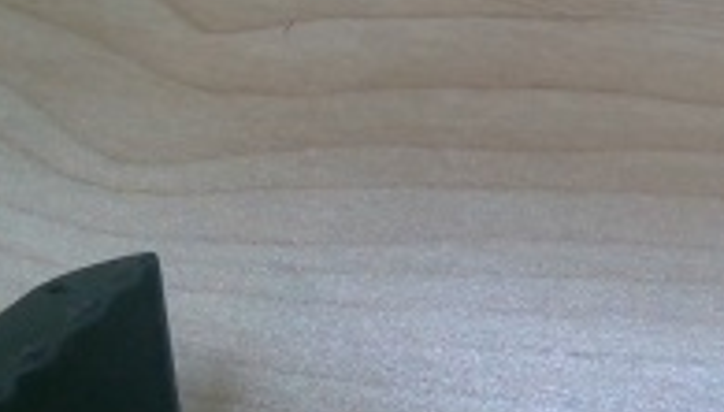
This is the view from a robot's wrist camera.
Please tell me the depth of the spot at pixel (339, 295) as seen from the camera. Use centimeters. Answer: Its depth is about 10.7 cm.
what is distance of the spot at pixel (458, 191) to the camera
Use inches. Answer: It's 4.4 in away.
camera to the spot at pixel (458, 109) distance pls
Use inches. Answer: The depth is 4.6 in.
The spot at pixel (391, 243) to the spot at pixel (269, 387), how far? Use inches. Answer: About 1.0 in apart.
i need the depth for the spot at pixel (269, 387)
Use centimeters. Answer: Estimated at 10.2 cm.
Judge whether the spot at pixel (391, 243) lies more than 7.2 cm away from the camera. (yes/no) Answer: yes
